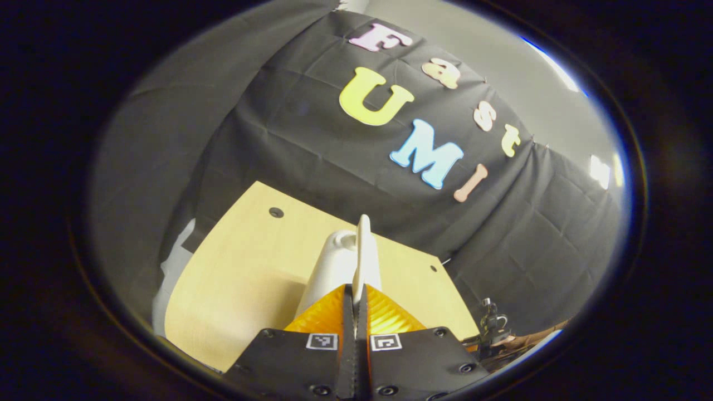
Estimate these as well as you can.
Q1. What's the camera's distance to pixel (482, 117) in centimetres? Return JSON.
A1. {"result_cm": 92.6}

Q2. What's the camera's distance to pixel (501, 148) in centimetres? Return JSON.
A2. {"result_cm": 104.5}

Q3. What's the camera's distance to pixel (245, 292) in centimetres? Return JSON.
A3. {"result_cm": 34.5}

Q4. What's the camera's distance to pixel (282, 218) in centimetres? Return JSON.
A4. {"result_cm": 69.2}

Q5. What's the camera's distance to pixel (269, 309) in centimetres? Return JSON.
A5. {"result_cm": 34.3}

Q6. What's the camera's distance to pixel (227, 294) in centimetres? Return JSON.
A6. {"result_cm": 30.0}

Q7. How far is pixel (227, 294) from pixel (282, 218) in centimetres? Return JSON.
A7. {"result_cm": 43.4}

